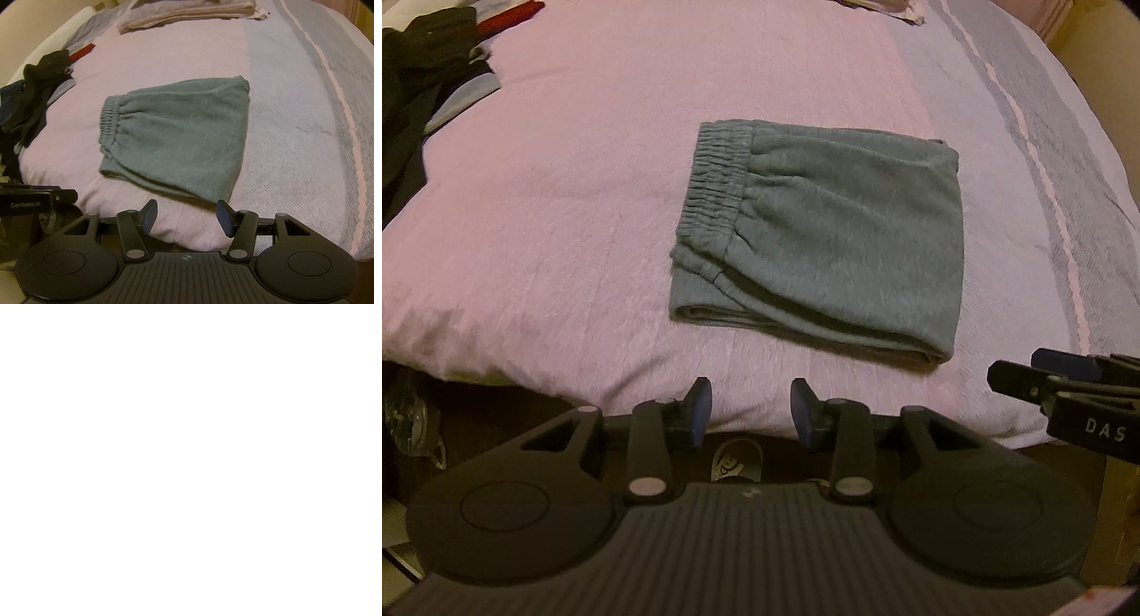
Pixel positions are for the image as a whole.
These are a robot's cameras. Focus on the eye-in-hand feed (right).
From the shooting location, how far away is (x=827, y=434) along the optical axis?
0.096m

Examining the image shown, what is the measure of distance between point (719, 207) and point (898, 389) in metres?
0.246

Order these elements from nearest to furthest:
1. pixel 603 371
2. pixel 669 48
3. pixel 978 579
pixel 978 579 < pixel 603 371 < pixel 669 48

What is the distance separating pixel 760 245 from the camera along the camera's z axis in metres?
0.315

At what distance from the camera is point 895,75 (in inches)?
19.77

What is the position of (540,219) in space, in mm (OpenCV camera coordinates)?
(-256, -110, 345)

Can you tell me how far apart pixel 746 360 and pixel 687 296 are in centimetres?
7.9

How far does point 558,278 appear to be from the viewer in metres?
0.327

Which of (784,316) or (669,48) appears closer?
(784,316)

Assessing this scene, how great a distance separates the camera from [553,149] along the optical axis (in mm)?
382

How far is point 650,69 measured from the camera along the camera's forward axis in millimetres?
452

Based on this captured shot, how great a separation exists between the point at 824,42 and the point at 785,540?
0.731m

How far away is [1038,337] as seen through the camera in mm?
372

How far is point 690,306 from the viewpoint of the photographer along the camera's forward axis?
31.6 centimetres

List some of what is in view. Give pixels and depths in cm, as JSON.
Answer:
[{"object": "bed", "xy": [572, 190], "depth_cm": 36.2}]

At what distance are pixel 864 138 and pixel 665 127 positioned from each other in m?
0.254

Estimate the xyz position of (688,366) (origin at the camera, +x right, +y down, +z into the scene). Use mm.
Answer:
(-63, 47, 311)

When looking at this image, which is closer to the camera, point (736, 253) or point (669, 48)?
point (736, 253)
